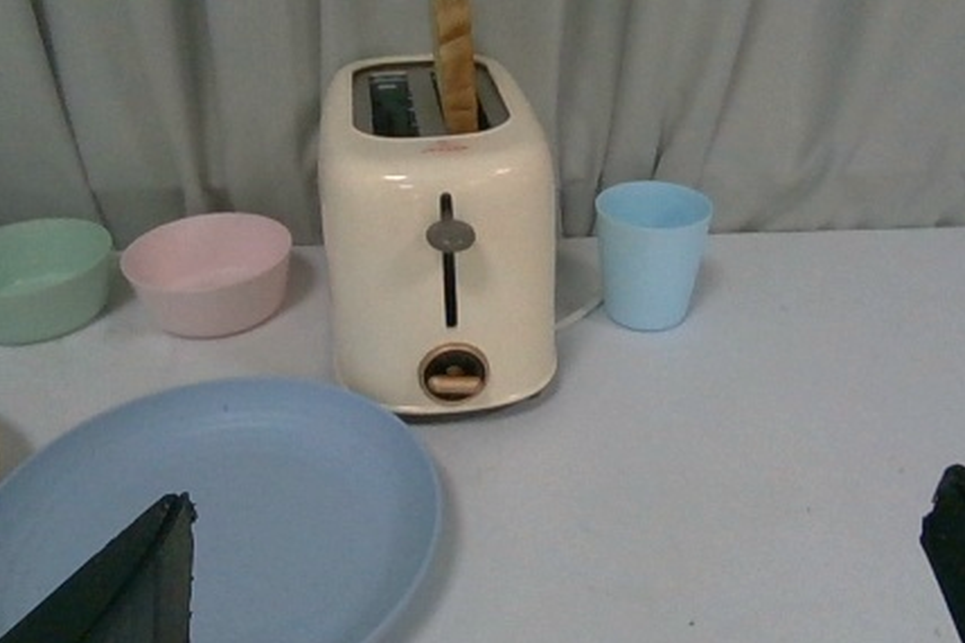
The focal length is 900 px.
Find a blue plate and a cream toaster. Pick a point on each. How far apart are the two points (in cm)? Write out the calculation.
Blue plate: pixel (312, 488), depth ≈ 48.2 cm
Cream toaster: pixel (438, 217), depth ≈ 46.3 cm
Difference in the image plane ≈ 15.9 cm
Depth difference = 48.2 − 46.3 = 1.9 cm
Straight-line distance = √(difference in the image plane² + depth difference²) = √(15.9² + 1.9²) = 16.0 cm
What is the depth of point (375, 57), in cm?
63.1
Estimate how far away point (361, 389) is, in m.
0.52
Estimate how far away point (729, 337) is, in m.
0.61
